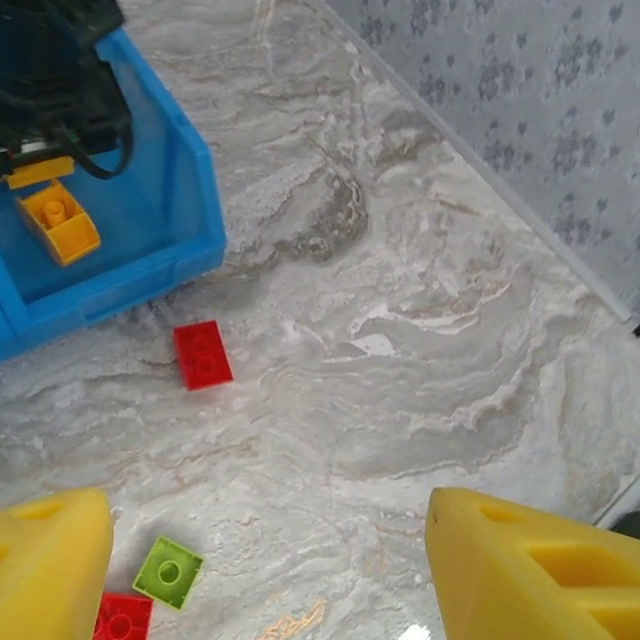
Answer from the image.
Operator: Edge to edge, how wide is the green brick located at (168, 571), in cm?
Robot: Approximately 3.2 cm
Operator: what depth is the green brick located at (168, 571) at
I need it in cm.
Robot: Approximately 30.6 cm
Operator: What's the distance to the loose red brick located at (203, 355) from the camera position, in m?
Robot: Approximately 0.367 m
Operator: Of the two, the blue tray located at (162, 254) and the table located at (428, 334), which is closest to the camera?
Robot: The blue tray
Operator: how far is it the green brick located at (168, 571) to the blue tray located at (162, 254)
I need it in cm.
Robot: Approximately 20.0 cm
